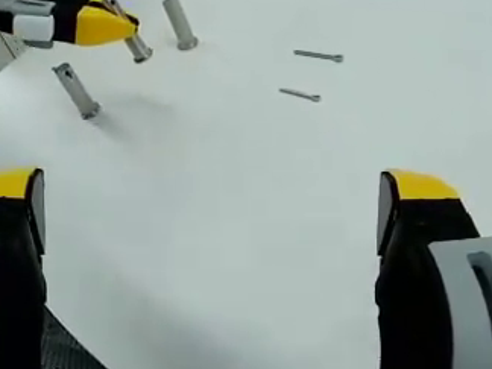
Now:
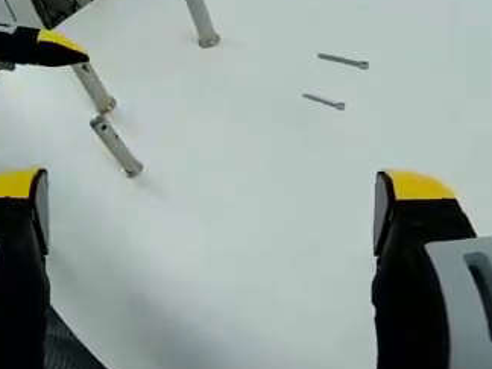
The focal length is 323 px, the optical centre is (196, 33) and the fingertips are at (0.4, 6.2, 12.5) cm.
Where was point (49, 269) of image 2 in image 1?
[45, 269]
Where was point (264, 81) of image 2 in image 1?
[243, 79]
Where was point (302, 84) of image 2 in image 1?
[279, 80]
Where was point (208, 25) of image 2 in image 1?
[187, 28]
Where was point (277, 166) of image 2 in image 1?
[257, 160]
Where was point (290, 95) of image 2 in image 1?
[267, 92]
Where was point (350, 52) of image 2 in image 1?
[325, 47]
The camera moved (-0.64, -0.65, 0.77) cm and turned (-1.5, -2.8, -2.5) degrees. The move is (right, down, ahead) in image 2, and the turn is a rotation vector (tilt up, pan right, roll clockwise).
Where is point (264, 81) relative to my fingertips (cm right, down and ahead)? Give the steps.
In image 1: (243, 79)
Lens distortion: small
Corrected for the turn = (243, 79) rotated by (1.5, 2.8, 2.5) degrees = (257, 73)
Disparity in y = 73 - 81 = -8 px, too small to triangulate
Depth by eye ≈ 29.9 cm
Right of the camera ≈ 6.5 cm
Down from the camera ≈ 4.5 cm
From the fingertips = (right, down, depth) - fingertips = (6.5, 4.5, 29.9) - (0.4, 6.2, 12.5) = (6.1, -1.7, 17.4) cm
Between the fingers? no
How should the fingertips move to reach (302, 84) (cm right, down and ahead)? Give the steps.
In image 1: (279, 80)
Lens distortion: small
Corrected for the turn = (279, 80) rotated by (1.5, 2.8, 2.5) degrees = (294, 76)
Disparity in x = 294 - 302 = -8 px, too small to triangulate
Depth by eye ≈ 27.9 cm
Right of the camera ≈ 9.7 cm
Down from the camera ≈ 4.6 cm
From the fingertips = (right, down, depth) - fingertips = (9.7, 4.6, 27.9) - (0.4, 6.2, 12.5) = (9.3, -1.6, 15.4) cm
Between the fingers? no
